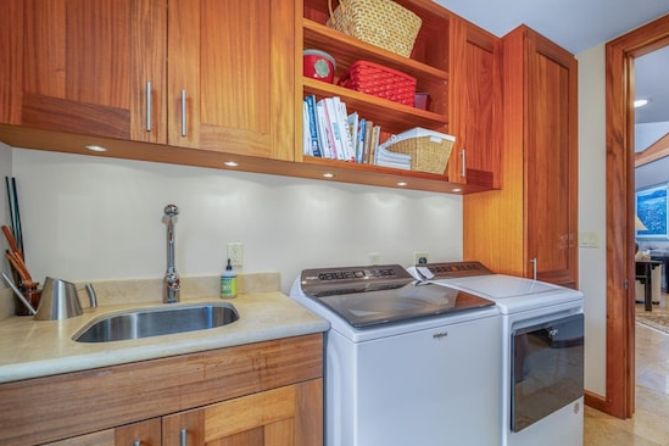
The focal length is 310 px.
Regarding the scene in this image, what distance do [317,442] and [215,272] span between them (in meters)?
0.85

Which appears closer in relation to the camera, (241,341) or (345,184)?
(241,341)

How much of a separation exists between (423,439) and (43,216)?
5.42 ft

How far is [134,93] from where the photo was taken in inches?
41.7

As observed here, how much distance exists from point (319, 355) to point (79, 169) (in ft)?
3.95

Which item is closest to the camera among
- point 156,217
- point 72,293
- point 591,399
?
point 72,293

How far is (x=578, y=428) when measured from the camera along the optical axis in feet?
4.80

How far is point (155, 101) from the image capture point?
1082mm

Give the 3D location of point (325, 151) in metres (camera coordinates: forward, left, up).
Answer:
(1.39, 0.03, 0.32)

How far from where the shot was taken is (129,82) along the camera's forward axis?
105 centimetres

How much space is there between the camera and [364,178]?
1671 mm

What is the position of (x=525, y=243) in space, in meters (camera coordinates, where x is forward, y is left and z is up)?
(1.76, -1.15, -0.12)

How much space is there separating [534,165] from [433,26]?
40.1 inches

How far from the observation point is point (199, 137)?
113 centimetres

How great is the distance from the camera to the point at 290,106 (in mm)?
1266

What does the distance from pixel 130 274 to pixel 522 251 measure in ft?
6.66

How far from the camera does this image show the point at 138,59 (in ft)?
3.48

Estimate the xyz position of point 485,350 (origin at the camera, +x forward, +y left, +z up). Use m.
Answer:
(1.20, -0.62, -0.52)

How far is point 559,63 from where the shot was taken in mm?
1984

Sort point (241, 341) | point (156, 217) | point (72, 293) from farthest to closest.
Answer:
point (156, 217) > point (72, 293) > point (241, 341)

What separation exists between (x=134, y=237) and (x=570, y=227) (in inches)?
101

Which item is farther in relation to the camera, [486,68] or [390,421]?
[486,68]

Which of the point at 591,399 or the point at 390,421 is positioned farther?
the point at 591,399
